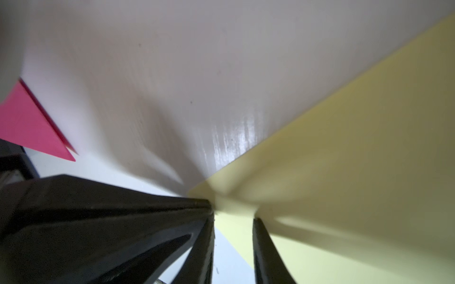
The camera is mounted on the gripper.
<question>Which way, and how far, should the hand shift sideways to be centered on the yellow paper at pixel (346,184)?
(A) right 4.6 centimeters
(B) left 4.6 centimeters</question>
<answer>A</answer>
